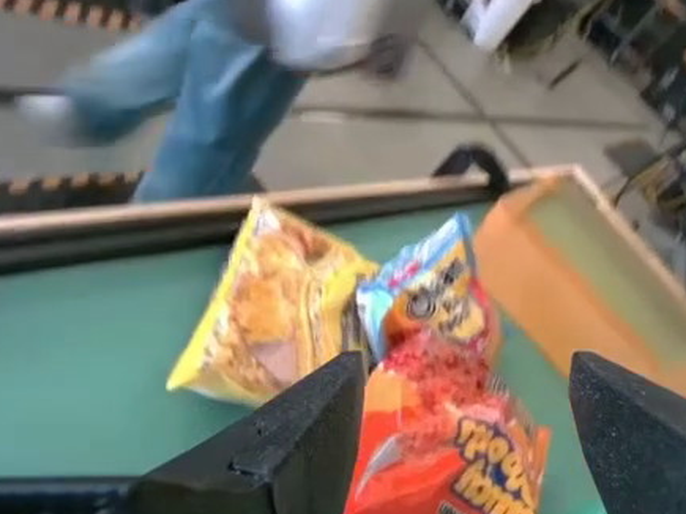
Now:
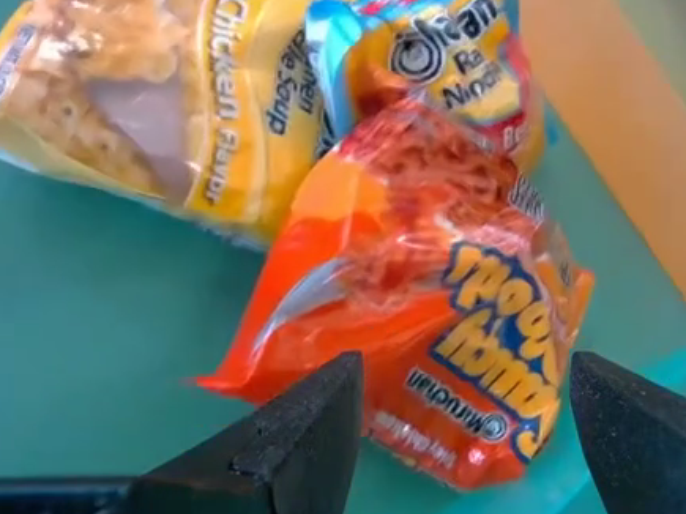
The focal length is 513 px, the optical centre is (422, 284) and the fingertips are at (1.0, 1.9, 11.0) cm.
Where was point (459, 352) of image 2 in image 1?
[468, 489]
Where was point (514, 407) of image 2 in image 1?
out of view
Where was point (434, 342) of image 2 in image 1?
[453, 483]
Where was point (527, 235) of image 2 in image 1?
[500, 408]
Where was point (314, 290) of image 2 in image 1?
[386, 455]
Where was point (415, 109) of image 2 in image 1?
[427, 340]
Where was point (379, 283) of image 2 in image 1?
[419, 447]
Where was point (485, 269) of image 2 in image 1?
[478, 433]
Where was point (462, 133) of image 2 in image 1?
[454, 350]
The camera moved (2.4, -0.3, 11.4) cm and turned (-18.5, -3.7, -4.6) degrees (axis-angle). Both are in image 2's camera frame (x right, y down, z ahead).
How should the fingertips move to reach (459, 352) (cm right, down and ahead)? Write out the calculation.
In image 1: (468, 489)
Lens distortion: small
Without the rotation = (468, 489) rotated by (18.5, 3.7, 4.6) degrees = (488, 318)
Parallax in y = 318 - 352 = -34 px
Pixels from centre = 318 - 284 = 34 px
Depth = (focal length * move down - pixels from centre * move ahead) / parallax = (513 * (-0.3) - 34 * 11.4) / (-34) = (-153.9 - 387.6) / (-34) = -541.5 / (-34) = 15.9 cm
Right of the camera = (x - centre x) * depth / focal length = (459 - 422) * 15.9 / 513 = 1.1 cm
Down from the camera = (y - centre y) * depth / focal length = (352 - 284) * 15.9 / 513 = 2.1 cm
Offset = (right, down, depth) - fingertips = (1.1, 2.1, 15.9) - (1.0, 1.9, 11.0) = (0.1, 0.2, 4.9) cm
Is that point where the fingertips would close? no
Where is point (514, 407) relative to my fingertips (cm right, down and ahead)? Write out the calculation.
In image 1: out of view, so can't triangulate
Depth by eye: about 17.8 cm
Right of the camera = (x - centre x) * depth / focal length = (514 - 422) * 17.8 / 513 = 3.2 cm
Down from the camera = (y - centre y) * depth / focal length = (407 - 284) * 17.8 / 513 = 4.3 cm
Offset = (right, down, depth) - fingertips = (3.2, 4.3, 17.8) - (1.0, 1.9, 11.0) = (2.2, 2.4, 6.8) cm
Is that point where the fingertips would close? no
